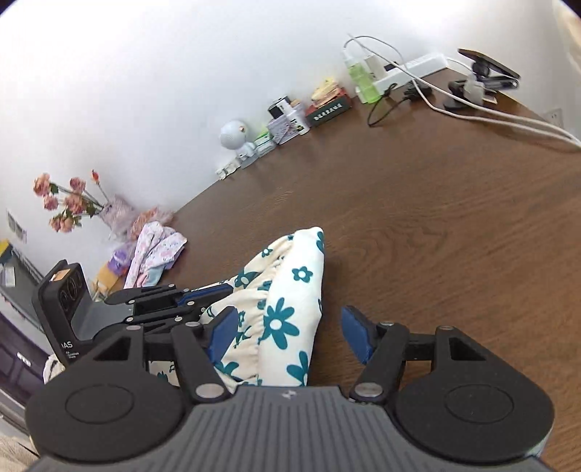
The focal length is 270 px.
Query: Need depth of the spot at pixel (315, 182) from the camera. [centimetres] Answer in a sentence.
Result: Along the camera's viewing axis, the spot at pixel (315, 182) is 37.5 centimetres out.
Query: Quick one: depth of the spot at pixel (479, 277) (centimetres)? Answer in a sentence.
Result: The spot at pixel (479, 277) lies at roughly 14.0 centimetres from the camera.
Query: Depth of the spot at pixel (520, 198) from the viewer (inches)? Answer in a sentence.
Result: Measured from the camera, the spot at pixel (520, 198) is 5.8 inches away.
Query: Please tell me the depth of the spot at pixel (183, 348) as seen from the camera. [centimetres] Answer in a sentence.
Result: In this image, the depth of the spot at pixel (183, 348) is roughly 7.5 centimetres.
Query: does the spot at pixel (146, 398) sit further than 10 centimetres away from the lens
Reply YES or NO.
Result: NO
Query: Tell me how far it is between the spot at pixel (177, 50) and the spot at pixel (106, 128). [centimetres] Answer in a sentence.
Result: Measured in 3D, the distance from the spot at pixel (177, 50) to the spot at pixel (106, 128) is 44.2 centimetres.
